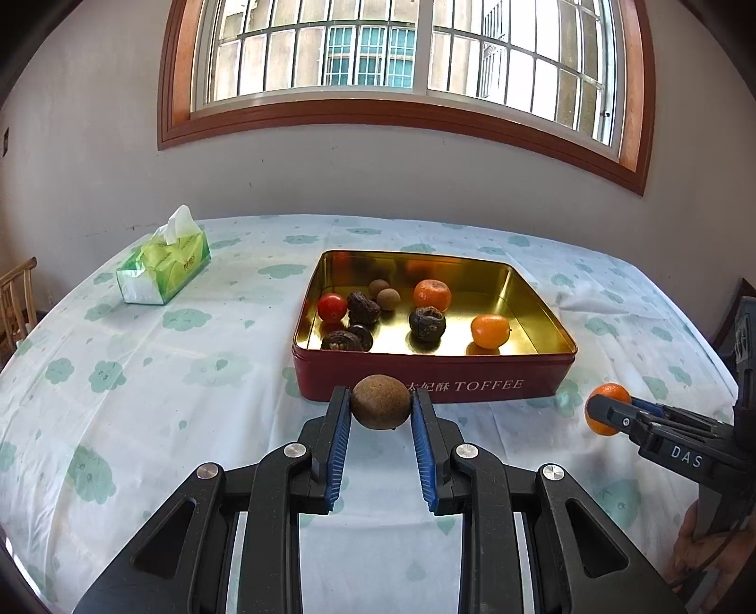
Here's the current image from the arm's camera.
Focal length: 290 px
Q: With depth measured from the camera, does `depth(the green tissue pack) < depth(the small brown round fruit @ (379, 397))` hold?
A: No.
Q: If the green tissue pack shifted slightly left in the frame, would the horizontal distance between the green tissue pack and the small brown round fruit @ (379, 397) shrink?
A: No.
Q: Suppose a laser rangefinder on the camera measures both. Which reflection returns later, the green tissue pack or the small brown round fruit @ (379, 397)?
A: The green tissue pack.
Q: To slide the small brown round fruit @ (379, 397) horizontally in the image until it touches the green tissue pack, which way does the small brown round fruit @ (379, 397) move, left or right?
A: Left.
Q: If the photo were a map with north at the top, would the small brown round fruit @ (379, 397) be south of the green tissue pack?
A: Yes.
